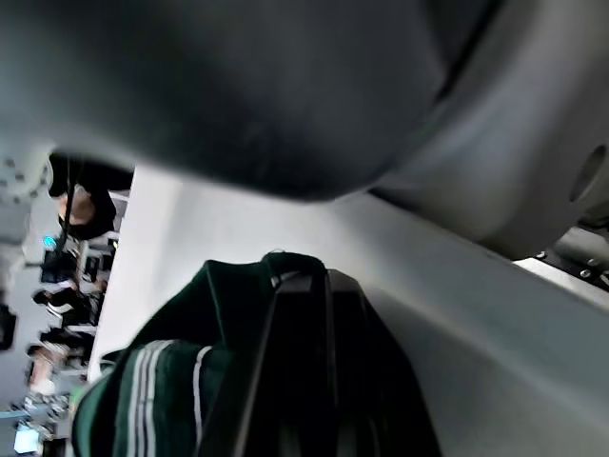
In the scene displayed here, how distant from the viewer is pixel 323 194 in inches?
3.58

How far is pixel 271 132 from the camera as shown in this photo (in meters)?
0.076

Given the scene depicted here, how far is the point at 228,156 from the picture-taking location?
79 millimetres

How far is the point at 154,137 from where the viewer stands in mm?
70

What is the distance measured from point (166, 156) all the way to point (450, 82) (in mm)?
76

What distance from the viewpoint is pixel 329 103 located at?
0.074 meters

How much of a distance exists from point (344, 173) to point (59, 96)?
0.233 ft

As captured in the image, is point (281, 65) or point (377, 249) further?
point (377, 249)

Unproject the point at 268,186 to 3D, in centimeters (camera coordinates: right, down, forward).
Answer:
(-1.3, -2.0, 8.8)

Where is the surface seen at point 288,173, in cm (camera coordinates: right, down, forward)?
(-0.7, -2.3, 8.7)

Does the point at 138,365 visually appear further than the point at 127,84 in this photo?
Yes

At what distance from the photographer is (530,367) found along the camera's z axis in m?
0.077

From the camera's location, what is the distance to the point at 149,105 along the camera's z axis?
0.211 ft

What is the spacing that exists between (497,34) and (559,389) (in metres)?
0.089

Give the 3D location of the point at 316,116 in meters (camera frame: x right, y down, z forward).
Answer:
(0.001, -0.035, 0.075)

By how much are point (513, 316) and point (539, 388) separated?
1.9 cm

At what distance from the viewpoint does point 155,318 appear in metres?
0.106

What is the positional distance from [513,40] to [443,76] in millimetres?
18

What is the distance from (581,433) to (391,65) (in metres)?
0.101

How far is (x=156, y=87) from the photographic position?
0.204 ft
